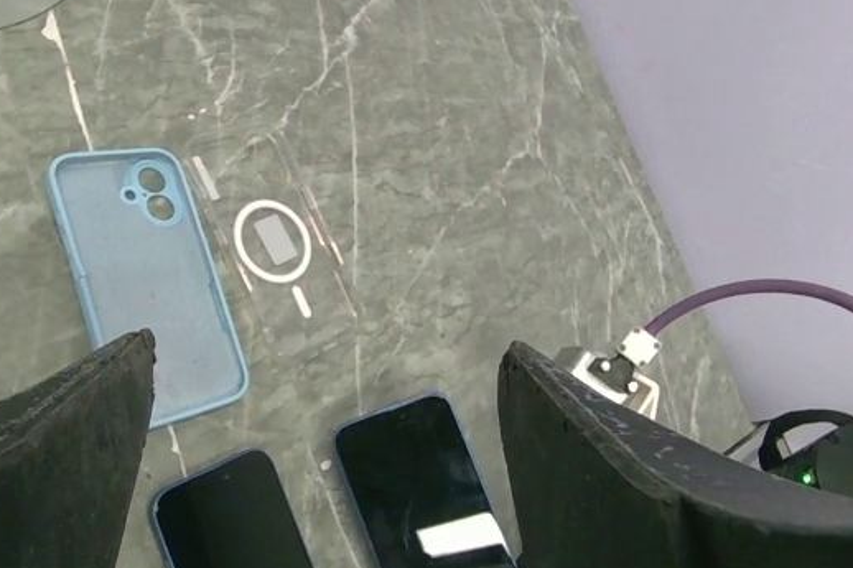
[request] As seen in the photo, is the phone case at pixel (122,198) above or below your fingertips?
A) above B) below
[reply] A
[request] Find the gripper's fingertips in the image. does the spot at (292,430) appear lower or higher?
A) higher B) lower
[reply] B
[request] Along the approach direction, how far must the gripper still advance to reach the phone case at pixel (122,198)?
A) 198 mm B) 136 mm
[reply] A
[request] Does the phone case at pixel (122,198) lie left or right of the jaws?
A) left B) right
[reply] A
